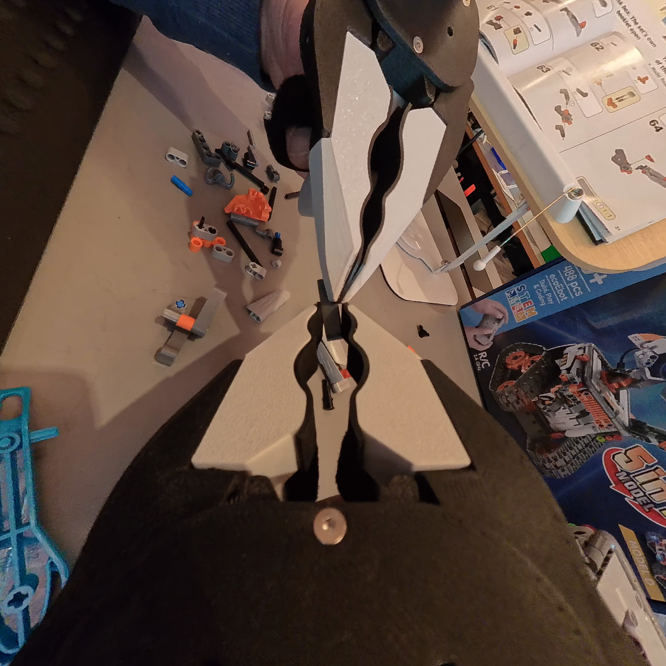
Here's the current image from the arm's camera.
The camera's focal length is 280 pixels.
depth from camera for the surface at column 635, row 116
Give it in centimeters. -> 25.2 cm
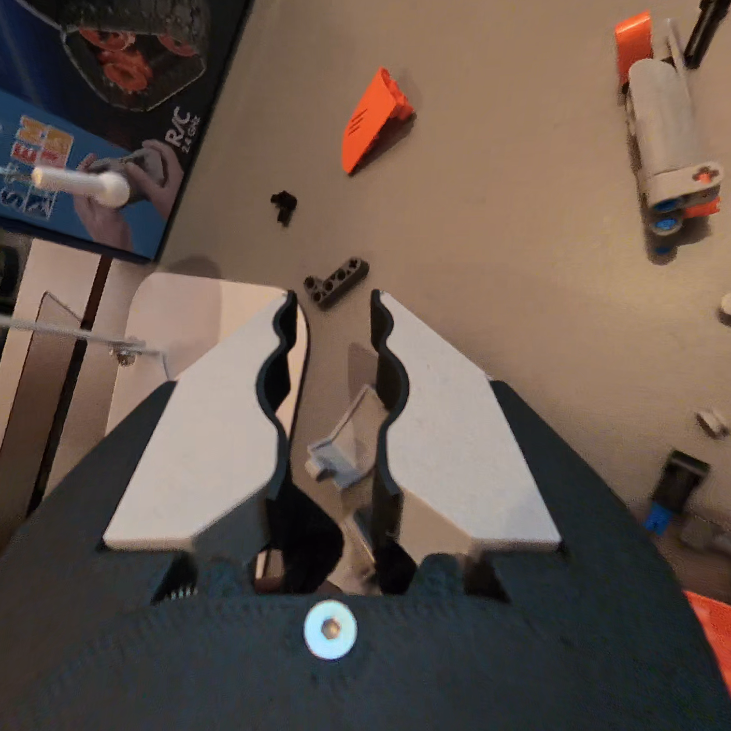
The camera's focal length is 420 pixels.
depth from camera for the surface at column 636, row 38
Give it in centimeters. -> 12.1 cm
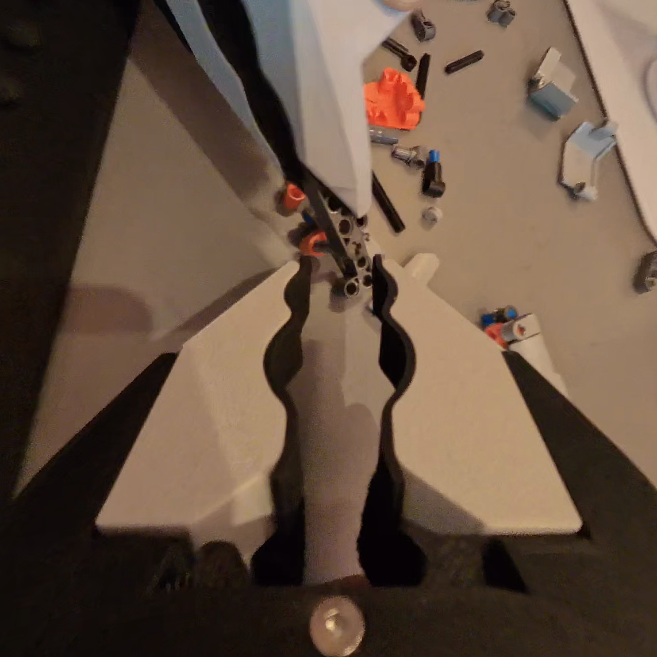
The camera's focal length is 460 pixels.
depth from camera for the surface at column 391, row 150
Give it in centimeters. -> 21.3 cm
